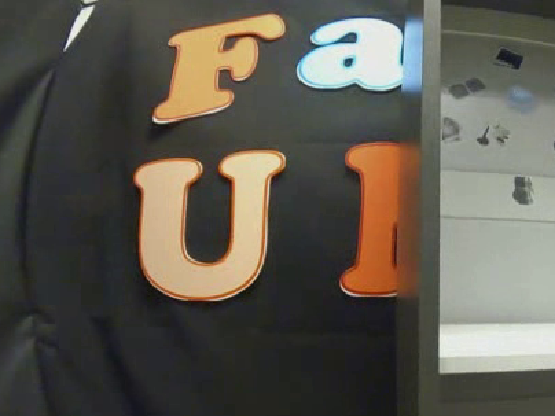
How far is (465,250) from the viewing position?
1.842 ft

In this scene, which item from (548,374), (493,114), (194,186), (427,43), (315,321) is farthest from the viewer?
(194,186)

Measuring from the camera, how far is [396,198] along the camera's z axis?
2.430 feet

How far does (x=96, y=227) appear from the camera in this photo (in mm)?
922

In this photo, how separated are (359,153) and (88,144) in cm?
62.5

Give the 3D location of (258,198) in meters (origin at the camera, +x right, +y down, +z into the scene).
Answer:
(-0.035, -0.021, 0.821)

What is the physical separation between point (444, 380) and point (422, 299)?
0.297 m

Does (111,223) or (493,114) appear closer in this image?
(493,114)

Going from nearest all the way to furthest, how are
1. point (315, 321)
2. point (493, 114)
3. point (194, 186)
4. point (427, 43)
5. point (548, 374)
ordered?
point (427, 43)
point (548, 374)
point (493, 114)
point (315, 321)
point (194, 186)

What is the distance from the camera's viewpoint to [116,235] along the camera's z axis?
0.900m

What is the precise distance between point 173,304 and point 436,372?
2.080 ft

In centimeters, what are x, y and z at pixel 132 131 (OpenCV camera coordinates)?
(-33.4, -20.4, 94.6)

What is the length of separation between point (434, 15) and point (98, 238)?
0.814 meters

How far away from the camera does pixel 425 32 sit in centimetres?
34.3

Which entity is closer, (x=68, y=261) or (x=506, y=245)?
(x=506, y=245)

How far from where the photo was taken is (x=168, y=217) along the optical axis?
2.828 ft

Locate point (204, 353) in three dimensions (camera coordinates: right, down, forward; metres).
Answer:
(-0.152, 0.297, 0.788)

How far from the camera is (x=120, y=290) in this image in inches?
34.33

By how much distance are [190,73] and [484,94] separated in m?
0.627

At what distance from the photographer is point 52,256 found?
2.851 ft

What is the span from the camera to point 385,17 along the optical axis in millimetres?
903

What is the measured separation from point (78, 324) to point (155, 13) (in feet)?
2.815
